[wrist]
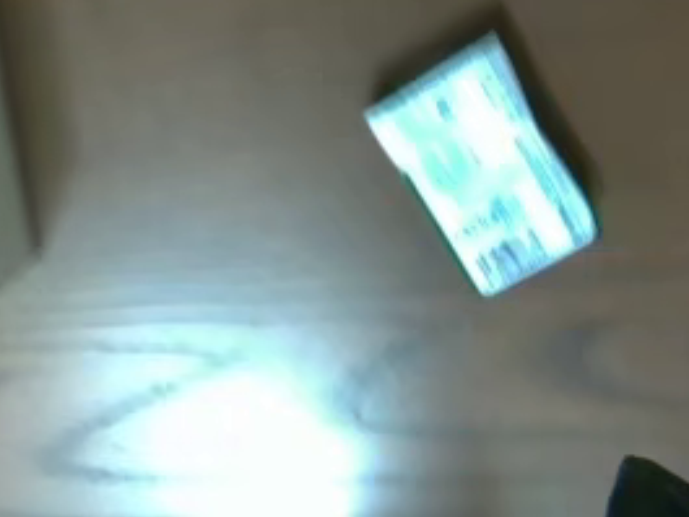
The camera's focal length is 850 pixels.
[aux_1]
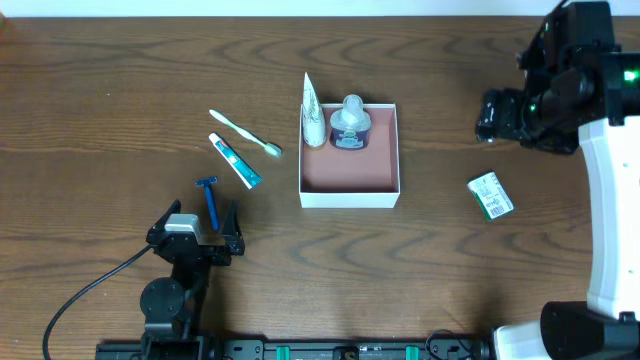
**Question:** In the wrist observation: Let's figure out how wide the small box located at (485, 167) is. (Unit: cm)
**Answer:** 5.1

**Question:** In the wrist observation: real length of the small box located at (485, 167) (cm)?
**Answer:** 8.9

